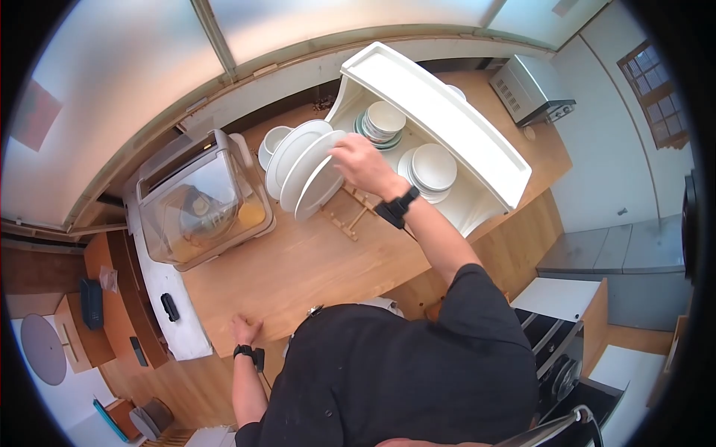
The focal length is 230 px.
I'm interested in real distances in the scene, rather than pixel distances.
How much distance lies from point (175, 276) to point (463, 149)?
100.1 centimetres

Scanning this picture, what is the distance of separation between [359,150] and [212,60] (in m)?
0.523

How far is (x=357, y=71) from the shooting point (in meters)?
0.481

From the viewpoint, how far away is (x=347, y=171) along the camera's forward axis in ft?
1.423

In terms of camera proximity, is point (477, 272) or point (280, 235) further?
point (280, 235)

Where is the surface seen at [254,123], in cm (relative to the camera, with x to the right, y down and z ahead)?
(-33.7, -36.3, 69.6)

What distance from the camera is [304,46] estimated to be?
1.418 feet

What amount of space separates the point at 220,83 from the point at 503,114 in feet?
3.763

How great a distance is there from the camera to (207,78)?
44.4 cm

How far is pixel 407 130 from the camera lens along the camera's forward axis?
2.452 ft

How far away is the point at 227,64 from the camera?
368 mm

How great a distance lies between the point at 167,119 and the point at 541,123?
1.645m

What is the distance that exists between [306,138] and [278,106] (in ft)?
0.901

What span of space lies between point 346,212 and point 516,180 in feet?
1.667

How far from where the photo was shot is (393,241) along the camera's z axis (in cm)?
71.7

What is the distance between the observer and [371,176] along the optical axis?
0.408m

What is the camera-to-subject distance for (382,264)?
71.7 centimetres

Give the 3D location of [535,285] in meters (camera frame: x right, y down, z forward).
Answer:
(1.643, 0.526, 1.490)

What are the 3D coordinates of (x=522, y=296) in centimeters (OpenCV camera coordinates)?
(138.1, 56.3, 140.2)
